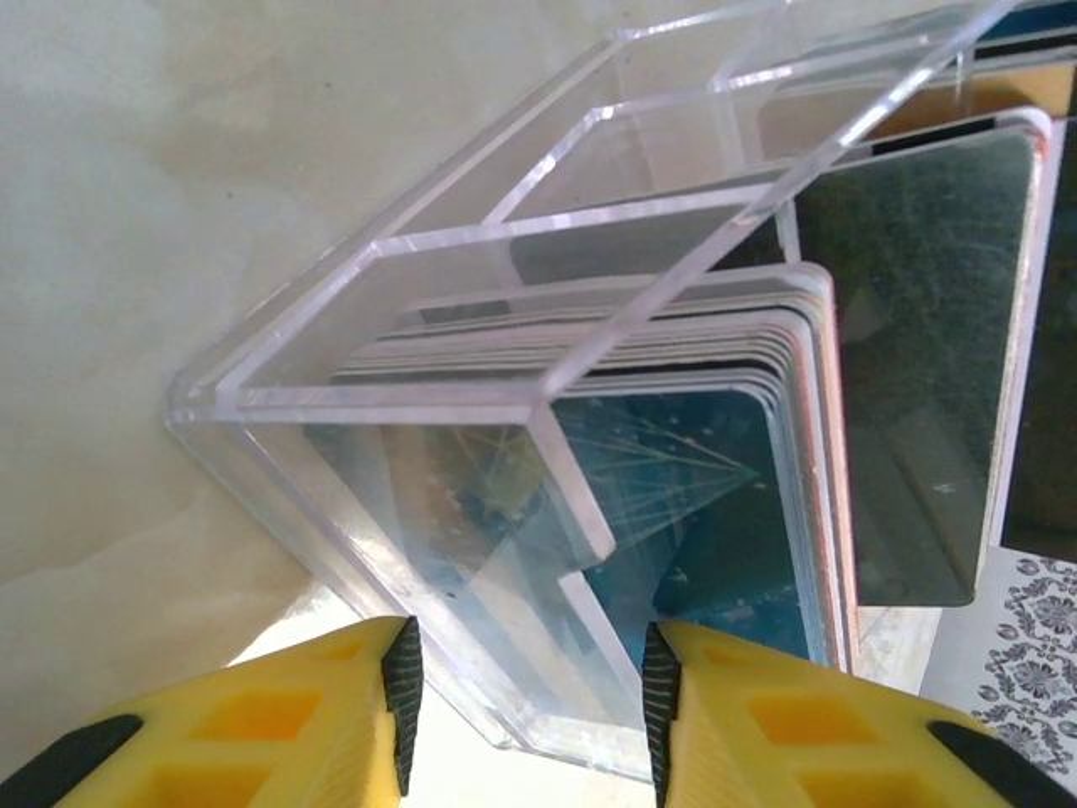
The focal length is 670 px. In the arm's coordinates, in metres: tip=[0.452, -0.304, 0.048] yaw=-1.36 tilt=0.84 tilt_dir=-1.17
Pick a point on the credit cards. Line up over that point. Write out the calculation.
Credit cards: pixel (707, 524)
Where the gripper would land: (533, 651)
Gap right in the picture ~ 0.002 m
Gap up in the picture ~ 0.028 m
Picture right, in the arm's axes = (cos(yaw), sin(yaw)) = (cos(-1.36), sin(-1.36)) = (0.209, -0.978)
Picture up, in the arm's axes = (-sin(yaw), cos(yaw)) = (0.978, 0.209)
Move = gap right * picture right + gap up * picture up = 0.002 * (0.209, -0.978) + 0.028 * (0.978, 0.209) = (0.028, 0.004) m
Target = tip + move = (0.452, -0.304) + (0.028, 0.004) = (0.480, -0.300) m
Length of the move = sqrt(0.028**2 + 0.004**2) = 0.028 m
Already lined up (within 0.02 m)? 0.028 >= 0.02, so no
